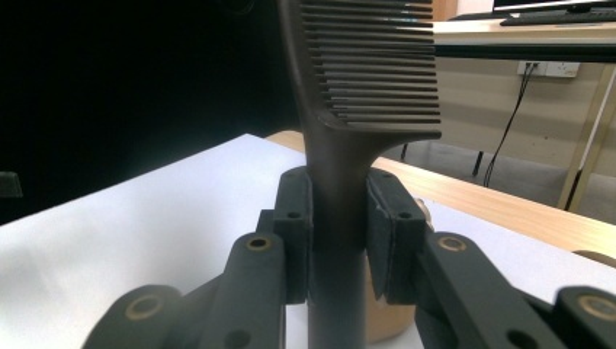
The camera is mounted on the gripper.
Out of point (362, 249) and point (259, 295), closest to the camera is point (259, 295).
Measured point to point, point (259, 295) and point (22, 322) are 0.347 m apart.
Measured from the camera, point (34, 309) is 0.289 m away.
The distance from the camera to point (22, 322) is 0.277 m.
Point (382, 48) sits 0.081 m from the camera.
Point (382, 48) and point (500, 205) are 0.383 m apart.
Seen from the camera, of point (525, 119) and point (500, 205) the further one is point (525, 119).
